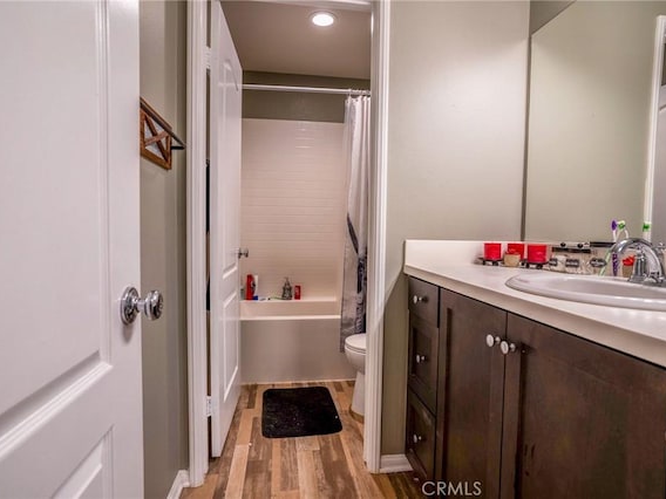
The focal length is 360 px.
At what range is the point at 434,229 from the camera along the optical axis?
165 cm

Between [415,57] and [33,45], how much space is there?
5.02 ft

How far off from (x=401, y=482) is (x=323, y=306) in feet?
5.80

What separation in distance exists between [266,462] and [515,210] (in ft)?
5.45

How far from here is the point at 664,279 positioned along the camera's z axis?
39.9 inches

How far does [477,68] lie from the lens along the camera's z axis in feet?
5.40

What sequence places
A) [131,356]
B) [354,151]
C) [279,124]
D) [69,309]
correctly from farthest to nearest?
[279,124] > [354,151] > [131,356] > [69,309]

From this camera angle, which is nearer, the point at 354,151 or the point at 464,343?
the point at 464,343

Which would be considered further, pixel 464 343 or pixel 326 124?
pixel 326 124

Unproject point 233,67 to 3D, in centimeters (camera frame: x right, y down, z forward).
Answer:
(-53, -97, 192)

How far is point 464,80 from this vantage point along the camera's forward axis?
1639mm

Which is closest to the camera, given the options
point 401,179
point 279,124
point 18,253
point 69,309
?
point 18,253

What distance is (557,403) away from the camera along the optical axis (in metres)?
0.73

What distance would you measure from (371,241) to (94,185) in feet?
3.99

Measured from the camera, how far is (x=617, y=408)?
1.97ft

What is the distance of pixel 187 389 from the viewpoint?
153 centimetres

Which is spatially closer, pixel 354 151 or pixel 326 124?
pixel 354 151

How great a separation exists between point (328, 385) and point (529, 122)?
2020 mm

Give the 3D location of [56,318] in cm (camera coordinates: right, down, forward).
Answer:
(-34, 8, 45)

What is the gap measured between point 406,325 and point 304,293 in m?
1.73

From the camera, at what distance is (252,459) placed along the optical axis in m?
1.70

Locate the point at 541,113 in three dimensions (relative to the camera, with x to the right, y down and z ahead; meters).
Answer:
(0.94, -0.62, 1.63)

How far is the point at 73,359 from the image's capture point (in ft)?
1.59
